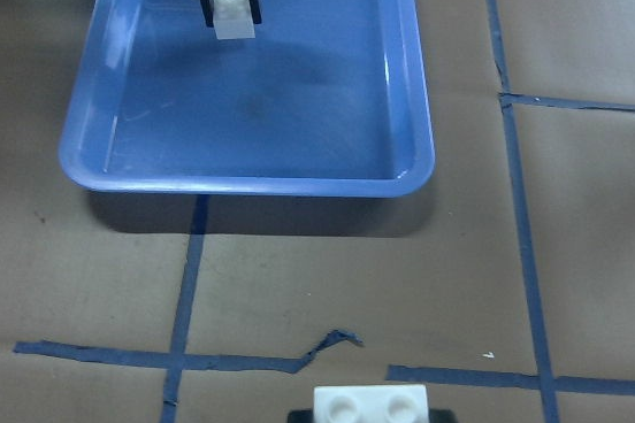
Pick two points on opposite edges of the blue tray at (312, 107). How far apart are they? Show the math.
Real span ≈ 26.6 cm
Edges: (76, 85), (425, 85)
Span in pixels = 425 − 76 = 349 px
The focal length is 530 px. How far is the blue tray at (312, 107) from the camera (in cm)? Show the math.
Distance from the camera = focal length × real span ÷ span in pixels = 530 × 26.6 ÷ 349 = 40.4 cm
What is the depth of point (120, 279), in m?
0.372
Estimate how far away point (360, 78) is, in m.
0.458
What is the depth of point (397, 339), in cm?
36.1
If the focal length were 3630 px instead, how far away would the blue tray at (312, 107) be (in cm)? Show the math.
Distance from the camera = focal length × real span ÷ span in pixels = 3630 × 26.6 ÷ 349 = 276.7 cm
